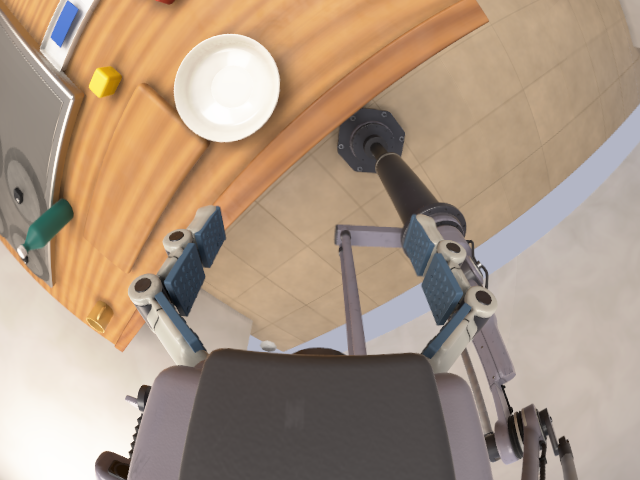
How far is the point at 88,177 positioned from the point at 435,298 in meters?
0.749

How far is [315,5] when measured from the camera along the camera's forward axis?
277 millimetres

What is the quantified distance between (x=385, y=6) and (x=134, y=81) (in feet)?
1.561

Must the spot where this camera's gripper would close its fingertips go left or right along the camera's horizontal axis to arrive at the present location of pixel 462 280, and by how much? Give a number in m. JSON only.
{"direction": "right", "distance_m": 0.062}

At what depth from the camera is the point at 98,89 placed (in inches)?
11.05

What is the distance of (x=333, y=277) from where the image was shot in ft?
6.179

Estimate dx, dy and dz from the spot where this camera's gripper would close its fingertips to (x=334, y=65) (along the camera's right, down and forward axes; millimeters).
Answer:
(26, -277, 203)

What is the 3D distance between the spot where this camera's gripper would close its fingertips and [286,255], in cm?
163.6

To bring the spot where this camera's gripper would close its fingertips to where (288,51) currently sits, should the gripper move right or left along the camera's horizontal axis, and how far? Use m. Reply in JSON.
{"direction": "left", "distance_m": 0.049}

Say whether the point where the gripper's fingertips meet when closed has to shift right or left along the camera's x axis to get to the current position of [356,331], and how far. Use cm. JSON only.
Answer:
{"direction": "right", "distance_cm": 5.5}

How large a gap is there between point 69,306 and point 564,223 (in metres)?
3.628

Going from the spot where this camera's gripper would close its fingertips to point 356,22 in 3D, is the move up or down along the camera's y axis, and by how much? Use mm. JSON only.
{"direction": "up", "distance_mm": 341}

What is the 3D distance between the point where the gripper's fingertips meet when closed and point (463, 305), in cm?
8.7

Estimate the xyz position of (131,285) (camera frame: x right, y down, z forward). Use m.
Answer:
(-0.074, 0.018, 0.078)

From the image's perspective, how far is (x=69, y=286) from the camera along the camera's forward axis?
27.84 inches

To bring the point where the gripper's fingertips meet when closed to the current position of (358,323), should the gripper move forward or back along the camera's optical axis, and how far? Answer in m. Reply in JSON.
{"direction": "forward", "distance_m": 0.214}

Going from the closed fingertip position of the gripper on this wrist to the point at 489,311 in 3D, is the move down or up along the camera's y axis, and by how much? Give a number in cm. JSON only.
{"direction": "down", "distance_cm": 3.6}

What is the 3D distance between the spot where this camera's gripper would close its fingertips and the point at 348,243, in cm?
37.7

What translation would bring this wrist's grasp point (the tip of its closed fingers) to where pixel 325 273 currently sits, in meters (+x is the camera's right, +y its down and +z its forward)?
(0.043, 0.258, 1.718)

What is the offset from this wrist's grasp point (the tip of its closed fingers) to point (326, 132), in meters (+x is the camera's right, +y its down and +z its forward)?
(0.013, -0.175, 0.263)
